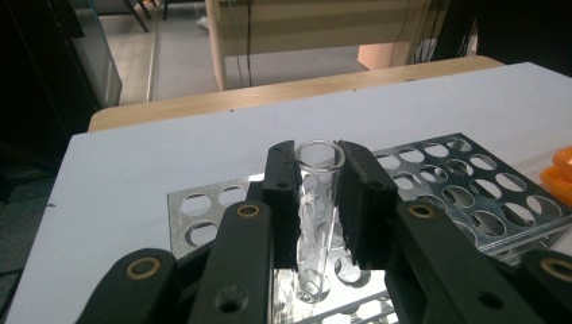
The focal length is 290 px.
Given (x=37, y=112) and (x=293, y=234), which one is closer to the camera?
(x=293, y=234)

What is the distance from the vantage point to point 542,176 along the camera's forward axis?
0.292 metres

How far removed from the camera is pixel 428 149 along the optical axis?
9.20 inches

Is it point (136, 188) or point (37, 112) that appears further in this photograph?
point (37, 112)

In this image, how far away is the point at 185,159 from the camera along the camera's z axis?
1.090 feet

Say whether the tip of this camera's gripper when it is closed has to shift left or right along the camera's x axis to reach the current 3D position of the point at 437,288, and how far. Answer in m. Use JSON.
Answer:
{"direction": "right", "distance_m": 0.018}

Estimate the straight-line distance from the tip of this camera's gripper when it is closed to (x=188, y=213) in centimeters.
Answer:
10.8

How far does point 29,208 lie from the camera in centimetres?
115.7

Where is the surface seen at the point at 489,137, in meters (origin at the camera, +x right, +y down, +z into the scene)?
(0.262, -0.033, 0.375)

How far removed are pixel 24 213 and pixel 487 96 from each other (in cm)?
153.3

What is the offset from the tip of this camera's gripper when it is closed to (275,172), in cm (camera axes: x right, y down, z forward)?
(-1.3, 0.1, -2.2)

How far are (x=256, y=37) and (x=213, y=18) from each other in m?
0.235

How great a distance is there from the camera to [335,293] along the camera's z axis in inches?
5.59

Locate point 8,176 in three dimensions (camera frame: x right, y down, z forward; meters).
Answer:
(-1.173, 0.059, 1.232)

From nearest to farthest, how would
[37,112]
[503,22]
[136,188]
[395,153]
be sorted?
[395,153] < [136,188] < [37,112] < [503,22]

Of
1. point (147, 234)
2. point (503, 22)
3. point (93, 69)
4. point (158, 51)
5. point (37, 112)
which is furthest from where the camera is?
point (158, 51)

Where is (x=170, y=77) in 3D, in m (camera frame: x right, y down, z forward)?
(-0.833, -0.611, 2.111)

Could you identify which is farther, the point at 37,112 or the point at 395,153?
the point at 37,112

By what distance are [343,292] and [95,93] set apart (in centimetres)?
150.8

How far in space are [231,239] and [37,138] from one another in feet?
4.901

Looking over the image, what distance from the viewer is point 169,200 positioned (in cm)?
18.6

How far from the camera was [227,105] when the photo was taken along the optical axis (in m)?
0.464

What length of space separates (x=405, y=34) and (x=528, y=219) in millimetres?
1698

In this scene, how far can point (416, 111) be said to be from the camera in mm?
422

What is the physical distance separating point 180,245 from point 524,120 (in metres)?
0.473

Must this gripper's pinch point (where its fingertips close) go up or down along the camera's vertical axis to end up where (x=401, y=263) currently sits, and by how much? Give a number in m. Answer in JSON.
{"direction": "down", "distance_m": 0.024}

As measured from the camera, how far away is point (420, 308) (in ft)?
0.215
